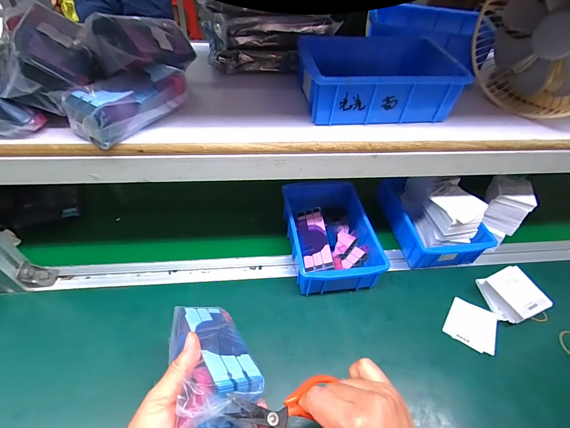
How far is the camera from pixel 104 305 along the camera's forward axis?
1.524ft

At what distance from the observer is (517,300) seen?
469mm

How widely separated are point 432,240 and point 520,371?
0.21 meters

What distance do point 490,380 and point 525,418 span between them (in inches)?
2.18

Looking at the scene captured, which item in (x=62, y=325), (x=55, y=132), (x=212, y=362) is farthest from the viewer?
(x=62, y=325)

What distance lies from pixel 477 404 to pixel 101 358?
0.50 meters

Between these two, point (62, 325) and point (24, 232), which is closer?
point (62, 325)

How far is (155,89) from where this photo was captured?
341mm

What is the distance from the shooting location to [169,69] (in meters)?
0.36

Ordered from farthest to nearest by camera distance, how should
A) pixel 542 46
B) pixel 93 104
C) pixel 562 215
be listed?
pixel 562 215 > pixel 542 46 > pixel 93 104

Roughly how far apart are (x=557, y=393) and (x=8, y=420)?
2.279ft

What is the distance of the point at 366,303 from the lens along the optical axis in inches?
19.22

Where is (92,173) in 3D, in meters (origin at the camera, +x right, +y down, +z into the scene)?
(-0.227, -0.048, 0.373)

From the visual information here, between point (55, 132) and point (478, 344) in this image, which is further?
point (478, 344)

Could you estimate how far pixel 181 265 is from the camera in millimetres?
518

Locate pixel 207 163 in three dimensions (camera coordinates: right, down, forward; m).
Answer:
(-0.093, -0.060, 0.379)

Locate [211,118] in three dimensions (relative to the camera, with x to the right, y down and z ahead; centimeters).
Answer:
(-9.6, -12.5, 41.5)

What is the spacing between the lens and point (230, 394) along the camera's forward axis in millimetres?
250

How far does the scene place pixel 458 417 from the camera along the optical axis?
15.69 inches

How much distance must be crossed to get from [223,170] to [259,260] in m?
0.20

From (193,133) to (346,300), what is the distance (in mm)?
327

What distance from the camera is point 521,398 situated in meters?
0.43

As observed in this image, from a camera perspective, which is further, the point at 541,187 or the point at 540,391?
the point at 541,187
